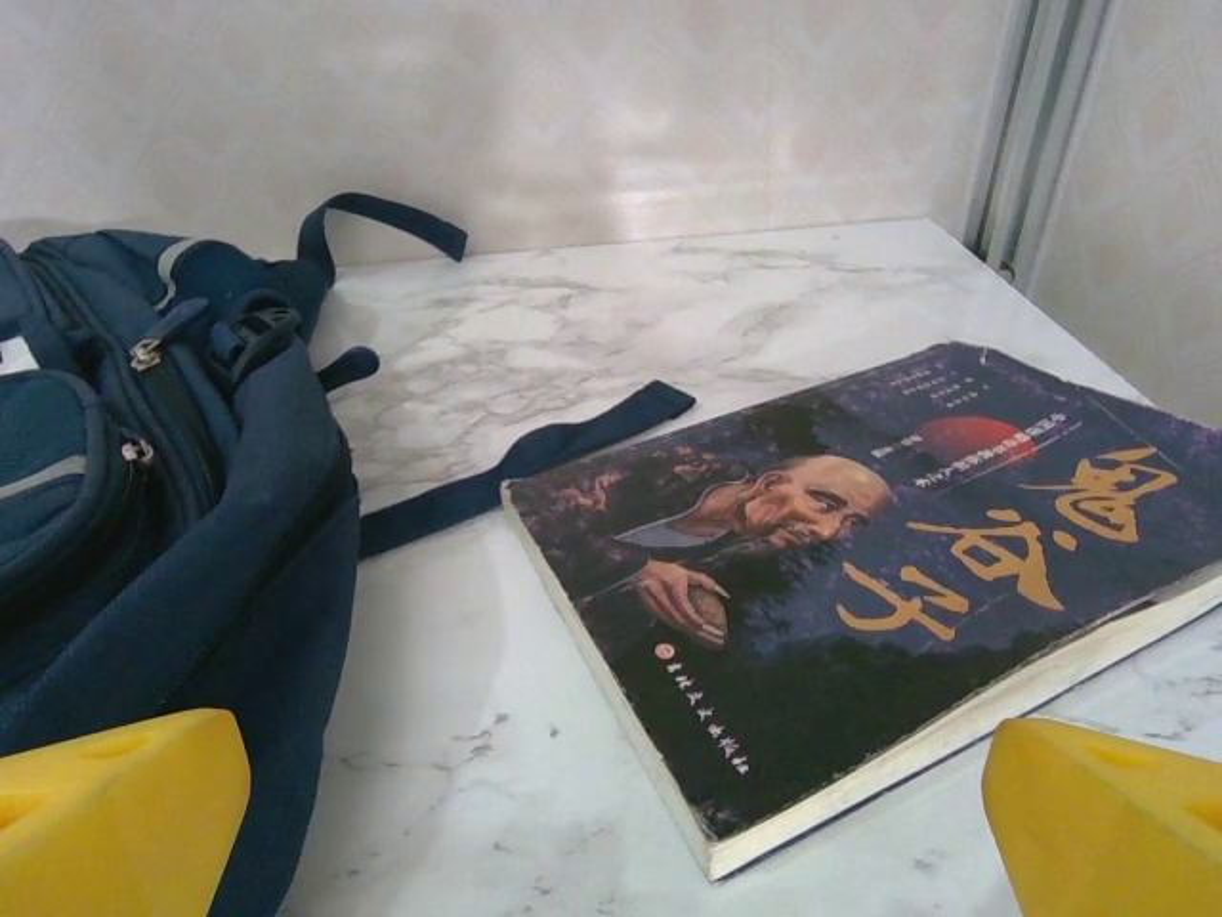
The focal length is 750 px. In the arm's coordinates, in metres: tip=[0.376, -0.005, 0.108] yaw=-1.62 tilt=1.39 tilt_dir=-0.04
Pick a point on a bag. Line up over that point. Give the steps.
Bag: at (134, 518)
Where the gripper would land: below the picture
Gap right in the picture ≈ -0.126 m
Gap up in the picture ≈ 0.090 m
Picture right, in the arm's axes = (cos(yaw), sin(yaw)) = (cos(-1.62), sin(-1.62)) = (-0.049, -0.999)
Picture up, in the arm's axes = (-sin(yaw), cos(yaw)) = (0.999, -0.049)
Move = gap right × picture right + gap up × picture up = -0.126 × (-0.049, -0.999) + 0.090 × (0.999, -0.049) = (0.096, 0.121) m
Goal = tip + move = (0.376, -0.005) + (0.096, 0.121) = (0.472, 0.116) m
Length of the move = √(0.096² + 0.121²) = 0.154 m
Lined up before the move (within 0.02 m)? 0.154 ≥ 0.02, so no
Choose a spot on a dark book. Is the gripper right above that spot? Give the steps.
Dark book: at (898, 575)
Where the gripper would land: below the picture
Gap right in the picture ≈ 0.077 m
Gap up in the picture ≈ 0.106 m
Picture right, in the arm's axes = (cos(yaw), sin(yaw)) = (cos(-1.62), sin(-1.62)) = (-0.049, -0.999)
Picture up, in the arm's axes = (-sin(yaw), cos(yaw)) = (0.999, -0.049)
Move = gap right × picture right + gap up × picture up = 0.077 × (-0.049, -0.999) + 0.106 × (0.999, -0.049) = (0.102, -0.082) m
Goal = tip + move = (0.376, -0.005) + (0.102, -0.082) = (0.478, -0.087) m
Length of the move = √(0.102² + (-0.082)²) = 0.131 m
Lined up (within 0.02 m)? 0.131 ≥ 0.02, so no
